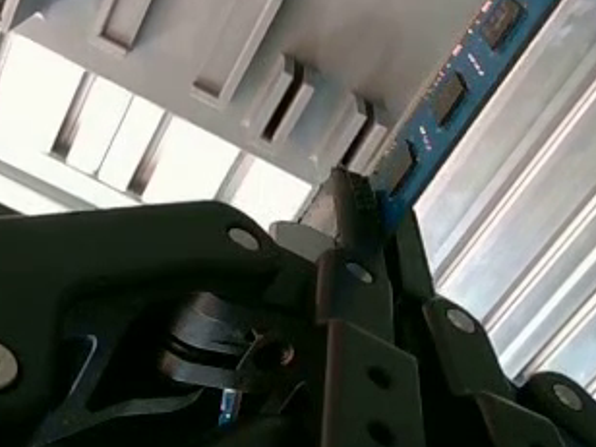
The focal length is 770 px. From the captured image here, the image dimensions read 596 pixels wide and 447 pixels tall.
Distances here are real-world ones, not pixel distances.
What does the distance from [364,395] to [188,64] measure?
0.28 meters

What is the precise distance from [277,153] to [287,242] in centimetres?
22.9

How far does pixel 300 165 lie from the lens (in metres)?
0.37

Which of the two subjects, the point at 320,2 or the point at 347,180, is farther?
the point at 320,2

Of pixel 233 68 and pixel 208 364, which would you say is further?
pixel 233 68

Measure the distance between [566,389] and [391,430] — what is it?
0.167 ft

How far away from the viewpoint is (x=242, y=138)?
1.186 feet

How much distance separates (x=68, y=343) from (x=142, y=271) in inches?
0.52

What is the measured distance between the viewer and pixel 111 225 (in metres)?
0.10

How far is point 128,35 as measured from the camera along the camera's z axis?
0.33 metres

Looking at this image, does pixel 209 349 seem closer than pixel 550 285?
Yes

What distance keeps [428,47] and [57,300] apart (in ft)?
0.92

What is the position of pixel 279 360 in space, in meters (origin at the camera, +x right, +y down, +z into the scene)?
(-0.003, 0.020, 0.113)

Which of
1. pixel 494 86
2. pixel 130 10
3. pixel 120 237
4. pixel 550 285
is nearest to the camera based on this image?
pixel 120 237

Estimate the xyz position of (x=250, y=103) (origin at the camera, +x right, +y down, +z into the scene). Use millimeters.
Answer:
(-21, -54, 353)

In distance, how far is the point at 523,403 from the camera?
12.0cm

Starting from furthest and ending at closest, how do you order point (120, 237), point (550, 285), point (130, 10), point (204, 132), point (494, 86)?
point (550, 285)
point (204, 132)
point (130, 10)
point (494, 86)
point (120, 237)

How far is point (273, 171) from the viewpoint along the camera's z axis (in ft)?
1.23

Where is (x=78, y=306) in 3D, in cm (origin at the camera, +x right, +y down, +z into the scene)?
(-2.6, 1.0, 9.1)

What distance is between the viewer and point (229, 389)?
11.3 cm

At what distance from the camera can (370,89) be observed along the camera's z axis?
0.35 metres

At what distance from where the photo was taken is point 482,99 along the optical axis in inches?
5.87

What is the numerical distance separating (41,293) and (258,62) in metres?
0.27
